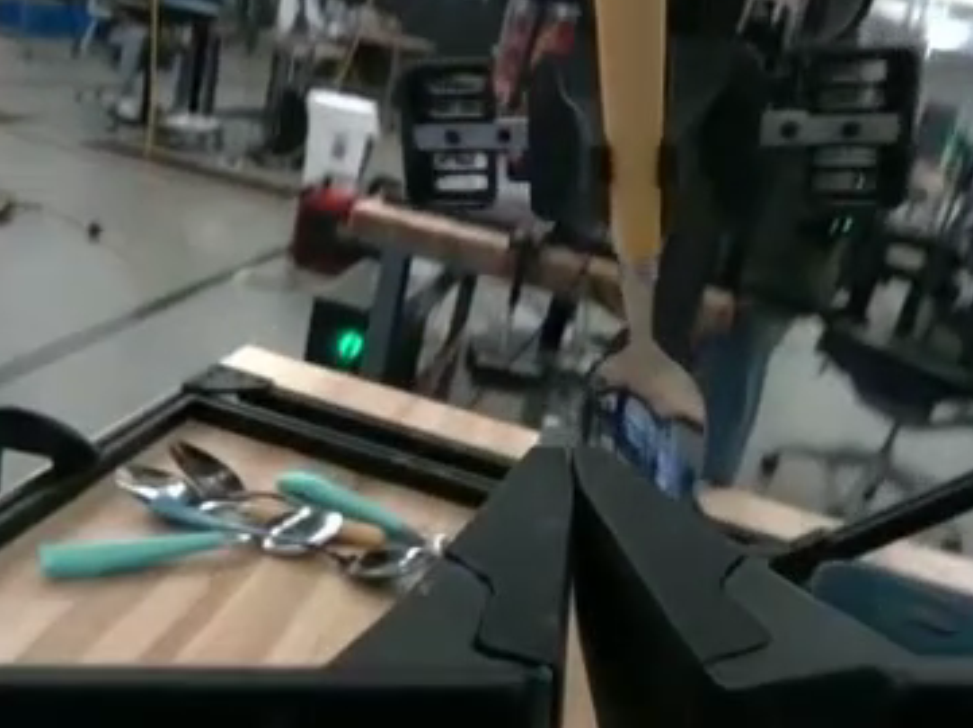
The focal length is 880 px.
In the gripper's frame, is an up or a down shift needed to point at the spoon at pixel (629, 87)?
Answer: Shift up.
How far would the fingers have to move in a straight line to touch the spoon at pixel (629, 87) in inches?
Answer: The spoon at pixel (629, 87) is 6.1 inches away.
